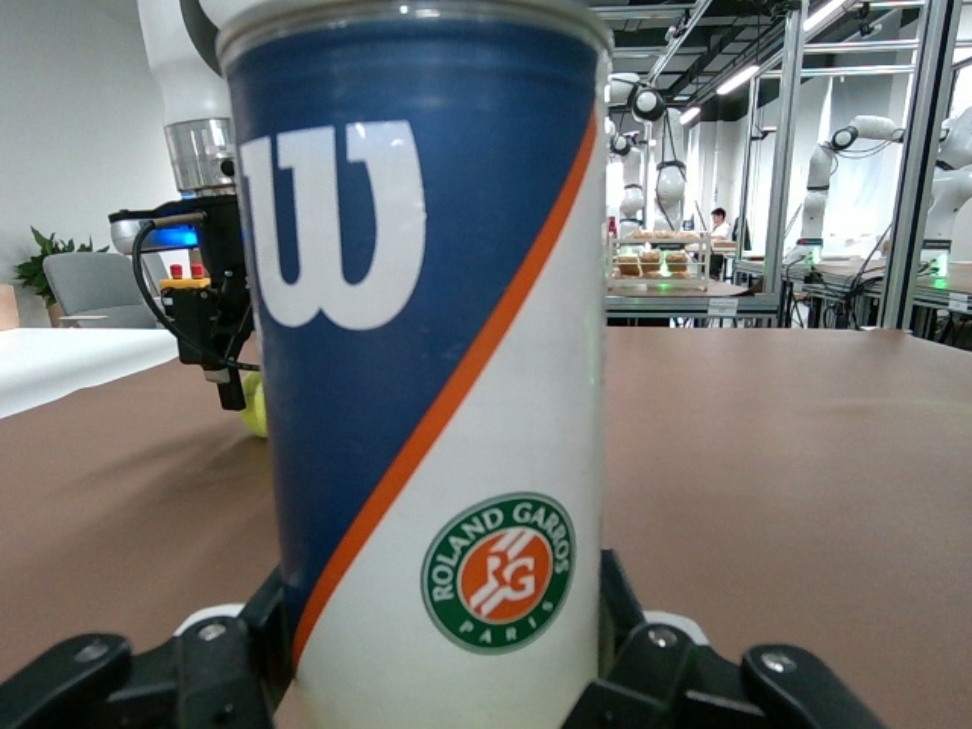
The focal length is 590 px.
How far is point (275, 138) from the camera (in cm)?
9.6
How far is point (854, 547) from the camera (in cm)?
33.7
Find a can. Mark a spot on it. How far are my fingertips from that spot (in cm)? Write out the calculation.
Where the fingertips would meet: at (453, 593), depth ≈ 16.4 cm
Can: at (419, 143), depth ≈ 9.1 cm
Forward = object depth - fingertip depth = 9.1 - 16.4 = -7.3 cm
Right of the fingertips ≈ -0.1 cm
Down from the fingertips ≈ -9.7 cm
Distance = √(forward² + right² + down²) = √((-7.3)² + (-0.1)² + (-9.7)²) = 12.1 cm
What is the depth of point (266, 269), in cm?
10.4
